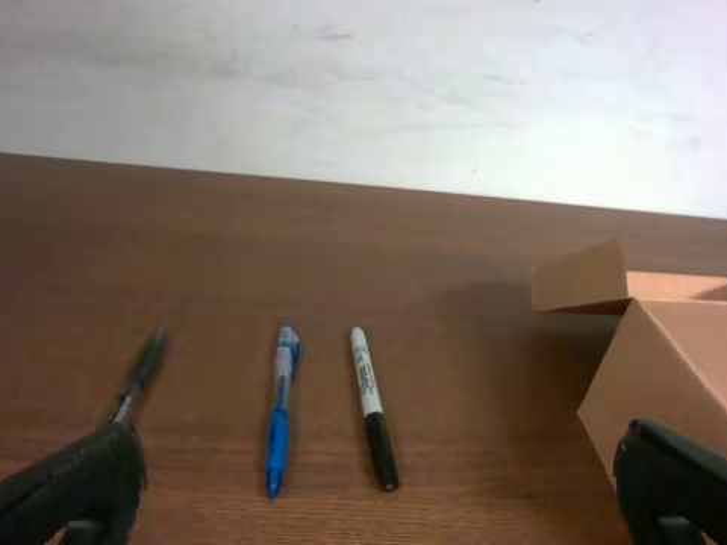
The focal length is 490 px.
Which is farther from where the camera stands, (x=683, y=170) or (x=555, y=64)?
(x=683, y=170)

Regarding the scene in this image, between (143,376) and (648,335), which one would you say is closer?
(648,335)

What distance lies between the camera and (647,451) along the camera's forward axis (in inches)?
3.27

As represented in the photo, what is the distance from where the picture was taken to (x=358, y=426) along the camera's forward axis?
1.025 ft

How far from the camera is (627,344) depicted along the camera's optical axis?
0.919 feet

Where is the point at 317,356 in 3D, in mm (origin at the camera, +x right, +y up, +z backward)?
(-33, -62, -363)

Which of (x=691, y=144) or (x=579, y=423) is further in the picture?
(x=691, y=144)

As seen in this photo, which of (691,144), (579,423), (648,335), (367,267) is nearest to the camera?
(648,335)

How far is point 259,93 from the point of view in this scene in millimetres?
573

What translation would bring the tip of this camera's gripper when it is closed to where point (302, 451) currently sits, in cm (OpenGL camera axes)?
(-4.0, -7.3, -19.9)

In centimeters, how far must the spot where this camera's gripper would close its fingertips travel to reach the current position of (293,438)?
22.2

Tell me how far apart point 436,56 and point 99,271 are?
407 mm

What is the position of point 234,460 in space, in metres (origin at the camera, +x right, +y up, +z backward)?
(-0.074, -0.109, -0.286)

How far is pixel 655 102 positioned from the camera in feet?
1.839

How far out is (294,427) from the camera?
1.011 ft

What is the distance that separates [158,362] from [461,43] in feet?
1.459

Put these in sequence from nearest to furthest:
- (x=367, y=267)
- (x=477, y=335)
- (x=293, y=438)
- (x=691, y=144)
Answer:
(x=293, y=438) → (x=477, y=335) → (x=367, y=267) → (x=691, y=144)

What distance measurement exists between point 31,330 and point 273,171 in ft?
1.104

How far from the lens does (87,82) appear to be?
572 millimetres

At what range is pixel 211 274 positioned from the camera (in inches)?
17.21

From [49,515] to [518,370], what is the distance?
339mm

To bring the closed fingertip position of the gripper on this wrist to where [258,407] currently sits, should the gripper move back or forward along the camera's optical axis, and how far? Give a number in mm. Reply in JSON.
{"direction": "forward", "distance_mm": 224}

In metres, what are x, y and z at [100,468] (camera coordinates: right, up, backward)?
(-0.043, -0.032, -0.083)

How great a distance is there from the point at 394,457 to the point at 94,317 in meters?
0.250

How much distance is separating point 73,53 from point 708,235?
0.780 meters

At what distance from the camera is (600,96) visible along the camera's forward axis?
560 mm

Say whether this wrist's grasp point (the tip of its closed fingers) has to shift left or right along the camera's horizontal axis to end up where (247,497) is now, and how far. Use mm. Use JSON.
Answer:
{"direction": "left", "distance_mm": 66}
